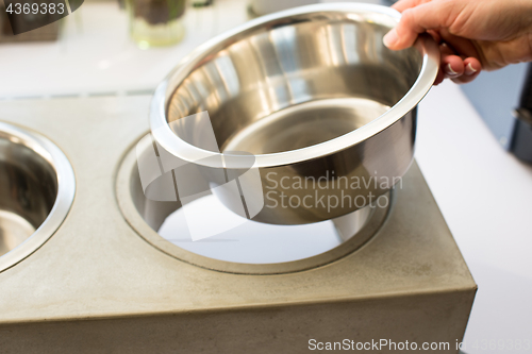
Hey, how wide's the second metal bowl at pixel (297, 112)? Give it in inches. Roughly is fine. I'd estimate 8 inches.
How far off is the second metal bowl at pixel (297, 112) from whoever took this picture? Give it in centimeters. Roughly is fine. About 55 centimeters.
